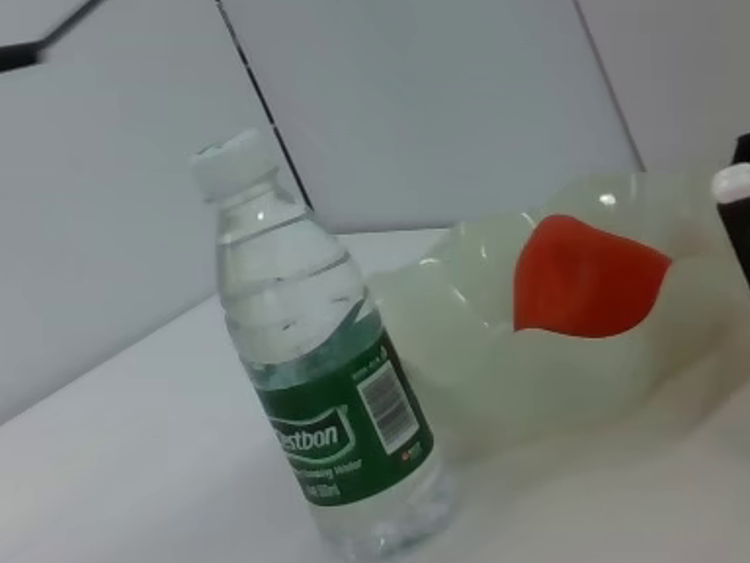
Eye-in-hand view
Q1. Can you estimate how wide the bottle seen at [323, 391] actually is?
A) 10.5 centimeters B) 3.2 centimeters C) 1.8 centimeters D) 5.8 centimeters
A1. D

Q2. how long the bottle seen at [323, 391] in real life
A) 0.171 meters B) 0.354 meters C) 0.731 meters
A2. A

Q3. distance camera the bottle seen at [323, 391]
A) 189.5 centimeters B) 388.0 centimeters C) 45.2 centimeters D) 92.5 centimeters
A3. C

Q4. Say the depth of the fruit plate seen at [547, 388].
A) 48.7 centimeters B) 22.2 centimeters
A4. A

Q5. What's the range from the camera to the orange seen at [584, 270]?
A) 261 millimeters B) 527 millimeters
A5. B

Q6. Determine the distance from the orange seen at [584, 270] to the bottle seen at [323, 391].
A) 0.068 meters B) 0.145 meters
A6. B

